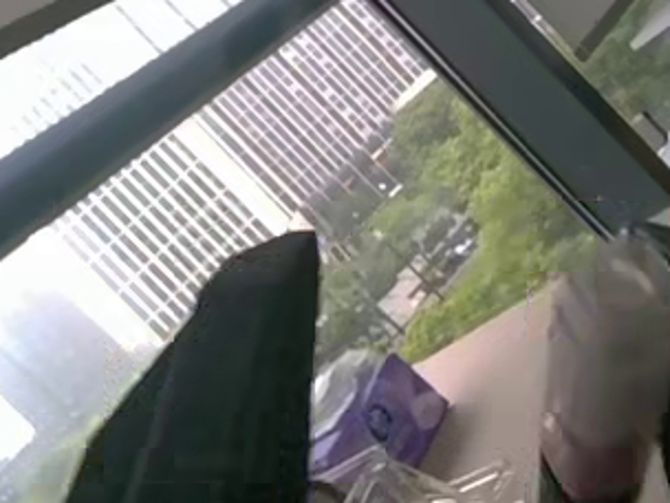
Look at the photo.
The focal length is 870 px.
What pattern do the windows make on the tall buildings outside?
A regular grid
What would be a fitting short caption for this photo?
Tilted window view of buildings and trees
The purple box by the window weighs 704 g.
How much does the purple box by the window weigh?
704 g
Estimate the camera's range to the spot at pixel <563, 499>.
8.6 centimetres
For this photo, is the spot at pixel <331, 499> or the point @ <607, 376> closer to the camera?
the point @ <607, 376>
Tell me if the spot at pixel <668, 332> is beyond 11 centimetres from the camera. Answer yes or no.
no
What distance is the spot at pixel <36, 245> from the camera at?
123.8 centimetres
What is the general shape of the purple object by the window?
Boxy, like a cuboid
